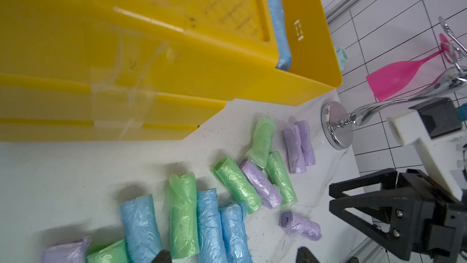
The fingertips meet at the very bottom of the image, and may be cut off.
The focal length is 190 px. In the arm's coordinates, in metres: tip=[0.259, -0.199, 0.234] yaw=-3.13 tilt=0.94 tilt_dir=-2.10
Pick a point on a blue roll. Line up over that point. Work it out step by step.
Blue roll: pixel (144, 246)
Spot straight below the gripper: (142, 227)
Error right in the picture ≈ 0.004 m
Error up in the picture ≈ -0.020 m
Picture right, in the arm's axes = (cos(yaw), sin(yaw)) = (cos(-3.13), sin(-3.13)) = (-1.000, -0.012)
Picture up, in the arm's axes = (-sin(yaw), cos(yaw)) = (0.012, -1.000)
Move = error right · picture right + error up · picture up = 0.004 · (-1.000, -0.012) + (-0.020) · (0.012, -1.000) = (-0.004, 0.020) m
Target = tip + move = (0.259, -0.199) + (-0.004, 0.020) = (0.255, -0.179) m
Distance to move = √((-0.004)² + 0.020²) = 0.02040 m
Lined up before the move (within 0.02 m)? 0.02040 ≥ 0.02, so no
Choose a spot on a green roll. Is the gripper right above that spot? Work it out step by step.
Green roll: pixel (226, 170)
Spot straight below the gripper: (142, 227)
Error right in the picture ≈ 0.125 m
Error up in the picture ≈ 0.079 m
Picture right, in the arm's axes = (cos(yaw), sin(yaw)) = (cos(-3.13), sin(-3.13)) = (-1.000, -0.012)
Picture up, in the arm's axes = (-sin(yaw), cos(yaw)) = (0.012, -1.000)
Move = error right · picture right + error up · picture up = 0.125 · (-1.000, -0.012) + 0.079 · (0.012, -1.000) = (-0.124, -0.081) m
Target = tip + move = (0.259, -0.199) + (-0.124, -0.081) = (0.135, -0.280) m
Distance to move = √((-0.124)² + (-0.081)²) = 0.148 m
Lined up (within 0.02 m)? 0.148 ≥ 0.02, so no
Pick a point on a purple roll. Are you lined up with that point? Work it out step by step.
Purple roll: pixel (267, 190)
Spot straight below the gripper: (142, 227)
Error right in the picture ≈ 0.217 m
Error up in the picture ≈ 0.052 m
Picture right, in the arm's axes = (cos(yaw), sin(yaw)) = (cos(-3.13), sin(-3.13)) = (-1.000, -0.012)
Picture up, in the arm's axes = (-sin(yaw), cos(yaw)) = (0.012, -1.000)
Move = error right · picture right + error up · picture up = 0.217 · (-1.000, -0.012) + 0.052 · (0.012, -1.000) = (-0.216, -0.055) m
Target = tip + move = (0.259, -0.199) + (-0.216, -0.055) = (0.043, -0.254) m
Distance to move = √((-0.216)² + (-0.055)²) = 0.223 m
Lined up (within 0.02 m)? 0.223 ≥ 0.02, so no
